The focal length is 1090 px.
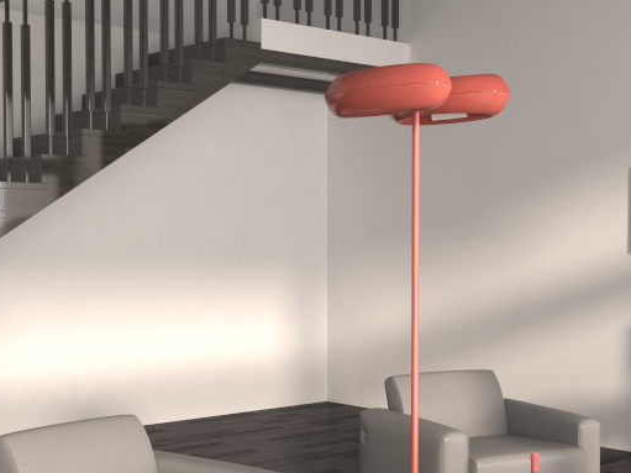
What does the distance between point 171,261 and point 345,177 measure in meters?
1.77

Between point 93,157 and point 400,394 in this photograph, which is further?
point 93,157

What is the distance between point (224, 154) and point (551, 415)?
4189mm

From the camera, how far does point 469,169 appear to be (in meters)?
8.35

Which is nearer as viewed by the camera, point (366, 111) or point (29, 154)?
point (366, 111)

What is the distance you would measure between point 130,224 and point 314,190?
185 centimetres

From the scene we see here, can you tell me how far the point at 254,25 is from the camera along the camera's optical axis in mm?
7940

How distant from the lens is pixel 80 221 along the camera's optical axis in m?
8.06

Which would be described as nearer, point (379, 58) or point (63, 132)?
point (63, 132)

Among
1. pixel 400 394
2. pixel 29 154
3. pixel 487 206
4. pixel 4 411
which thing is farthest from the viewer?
pixel 487 206

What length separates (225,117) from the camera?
8.90 m

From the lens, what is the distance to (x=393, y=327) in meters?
8.98

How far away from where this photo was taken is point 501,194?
8.12m

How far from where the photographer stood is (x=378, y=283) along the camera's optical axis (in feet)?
29.9

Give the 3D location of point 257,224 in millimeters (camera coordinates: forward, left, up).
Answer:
(9112, 478, 100)

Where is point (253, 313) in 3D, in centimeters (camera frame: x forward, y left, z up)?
(909, 51, -64)

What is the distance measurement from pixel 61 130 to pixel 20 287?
1.13 meters

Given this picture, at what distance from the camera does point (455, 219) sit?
8.47 meters

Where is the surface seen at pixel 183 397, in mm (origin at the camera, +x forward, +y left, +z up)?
(8635, 1040, -1267)

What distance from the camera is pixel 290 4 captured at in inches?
394

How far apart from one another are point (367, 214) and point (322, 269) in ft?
2.31

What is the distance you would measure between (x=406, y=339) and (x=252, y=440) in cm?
174

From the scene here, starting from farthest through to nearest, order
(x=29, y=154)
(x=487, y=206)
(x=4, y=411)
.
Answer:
(x=487, y=206), (x=4, y=411), (x=29, y=154)
